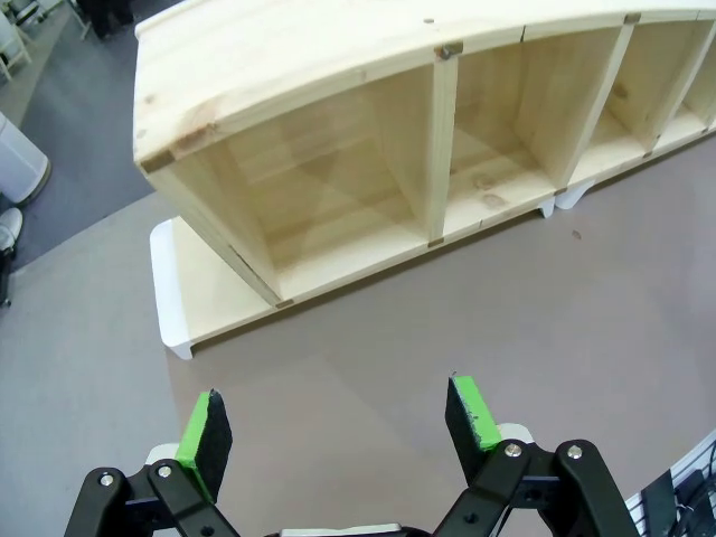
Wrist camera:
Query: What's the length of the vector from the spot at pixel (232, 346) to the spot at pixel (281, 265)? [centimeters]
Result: About 14.2 cm apart.
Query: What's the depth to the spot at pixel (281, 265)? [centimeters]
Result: I'd say 49.7 cm.
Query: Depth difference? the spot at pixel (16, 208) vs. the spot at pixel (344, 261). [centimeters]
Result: The gap is 150.4 cm.
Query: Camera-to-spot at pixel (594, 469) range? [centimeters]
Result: 8.0 cm from the camera.
